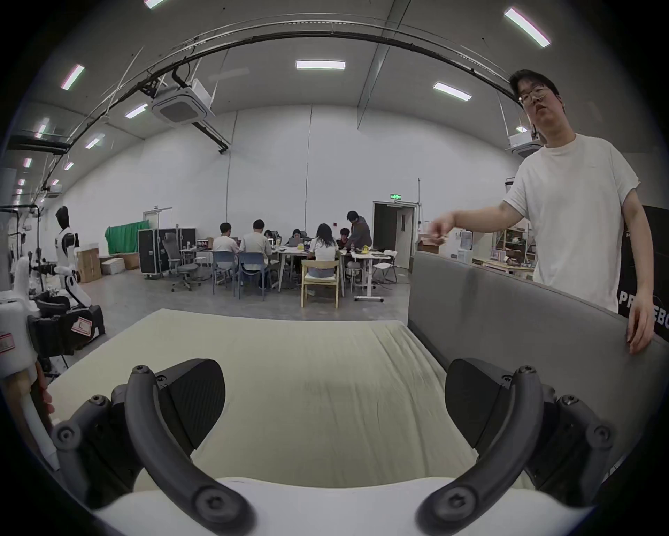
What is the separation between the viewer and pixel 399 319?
257.5 cm

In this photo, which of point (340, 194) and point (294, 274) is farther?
point (340, 194)

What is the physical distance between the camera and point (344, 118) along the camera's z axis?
209.08 inches

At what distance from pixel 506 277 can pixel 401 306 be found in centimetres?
273.2

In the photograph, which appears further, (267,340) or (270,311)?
(270,311)

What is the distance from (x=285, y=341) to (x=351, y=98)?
22.754 ft

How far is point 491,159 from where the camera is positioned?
574.8 cm

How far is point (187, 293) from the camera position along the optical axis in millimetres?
3126

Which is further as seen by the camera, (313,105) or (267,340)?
(313,105)

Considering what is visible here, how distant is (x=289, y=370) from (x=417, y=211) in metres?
6.427

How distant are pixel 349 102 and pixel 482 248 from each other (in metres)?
7.712

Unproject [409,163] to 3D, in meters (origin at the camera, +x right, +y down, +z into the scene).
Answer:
(2.511, -3.481, 5.699)

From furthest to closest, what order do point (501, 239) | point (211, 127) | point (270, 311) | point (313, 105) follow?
point (501, 239)
point (313, 105)
point (211, 127)
point (270, 311)

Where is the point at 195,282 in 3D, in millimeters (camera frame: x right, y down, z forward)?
(-3131, 320, 3771)

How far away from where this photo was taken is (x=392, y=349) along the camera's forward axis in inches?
39.56

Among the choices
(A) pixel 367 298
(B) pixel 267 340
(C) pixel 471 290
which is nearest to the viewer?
(C) pixel 471 290

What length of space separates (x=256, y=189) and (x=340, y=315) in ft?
16.092

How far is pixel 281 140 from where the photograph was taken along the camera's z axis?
533.3 centimetres

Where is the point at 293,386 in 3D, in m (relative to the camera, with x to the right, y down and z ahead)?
(-0.168, 0.482, 0.710)

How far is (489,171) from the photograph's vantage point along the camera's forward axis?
585.7 centimetres

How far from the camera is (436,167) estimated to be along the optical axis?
576.0cm

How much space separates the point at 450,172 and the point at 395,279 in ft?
15.605

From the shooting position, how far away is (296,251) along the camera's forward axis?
143.32 inches
